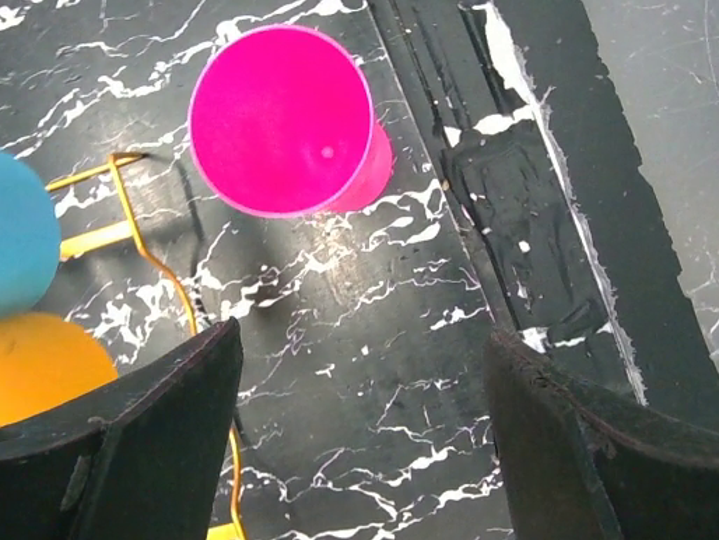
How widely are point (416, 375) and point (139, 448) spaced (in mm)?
337

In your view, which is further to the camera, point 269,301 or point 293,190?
point 269,301

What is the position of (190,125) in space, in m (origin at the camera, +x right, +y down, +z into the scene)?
(-0.074, -0.064, 0.242)

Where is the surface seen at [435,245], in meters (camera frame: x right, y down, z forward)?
(0.055, -0.018, 0.398)

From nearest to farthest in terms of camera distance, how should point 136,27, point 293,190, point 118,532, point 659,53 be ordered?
point 118,532
point 293,190
point 659,53
point 136,27

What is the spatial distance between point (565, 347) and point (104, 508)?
0.370 m

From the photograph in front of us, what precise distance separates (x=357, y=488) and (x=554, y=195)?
0.872 feet

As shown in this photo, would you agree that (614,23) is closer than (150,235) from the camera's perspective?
Yes

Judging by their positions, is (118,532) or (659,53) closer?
(118,532)

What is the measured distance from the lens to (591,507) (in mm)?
77

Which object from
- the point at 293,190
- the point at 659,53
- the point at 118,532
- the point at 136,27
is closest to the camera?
the point at 118,532

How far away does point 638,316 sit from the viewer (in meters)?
0.383

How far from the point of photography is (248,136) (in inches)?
11.05

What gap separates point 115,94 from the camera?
0.418 m

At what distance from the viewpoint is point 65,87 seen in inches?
16.66

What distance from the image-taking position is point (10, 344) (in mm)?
221

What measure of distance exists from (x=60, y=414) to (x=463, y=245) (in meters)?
0.335

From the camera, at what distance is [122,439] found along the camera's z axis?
0.263 feet

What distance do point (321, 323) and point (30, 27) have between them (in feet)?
1.055

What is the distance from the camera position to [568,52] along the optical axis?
371 mm

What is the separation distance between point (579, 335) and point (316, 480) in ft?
0.748

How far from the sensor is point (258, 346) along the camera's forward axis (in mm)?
424

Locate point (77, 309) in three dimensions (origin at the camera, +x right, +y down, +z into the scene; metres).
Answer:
(-0.227, 0.032, 0.442)
